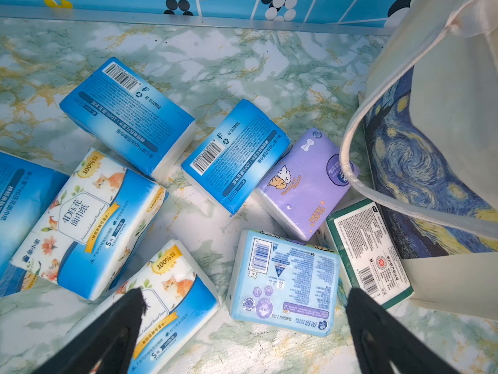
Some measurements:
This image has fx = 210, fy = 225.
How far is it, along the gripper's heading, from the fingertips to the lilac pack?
Approximately 19.7 centimeters.

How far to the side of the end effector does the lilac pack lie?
8.7 centimeters right.

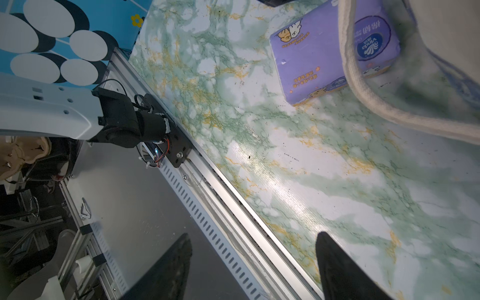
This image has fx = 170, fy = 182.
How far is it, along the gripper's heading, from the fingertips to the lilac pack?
Approximately 19.5 centimeters.

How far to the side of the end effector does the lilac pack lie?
7.3 centimeters right.

